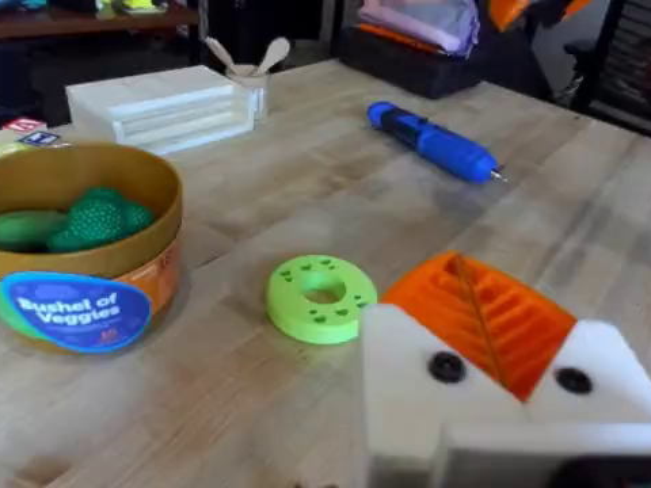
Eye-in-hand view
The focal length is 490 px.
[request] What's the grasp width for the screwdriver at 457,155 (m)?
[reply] Probably around 0.043m.
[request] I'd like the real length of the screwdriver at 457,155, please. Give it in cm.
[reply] Approximately 21.0cm.
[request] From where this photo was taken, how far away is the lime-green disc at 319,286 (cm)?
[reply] Close to 41.3cm.
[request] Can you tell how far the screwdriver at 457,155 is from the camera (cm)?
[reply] The camera is 60.1cm from the screwdriver at 457,155.
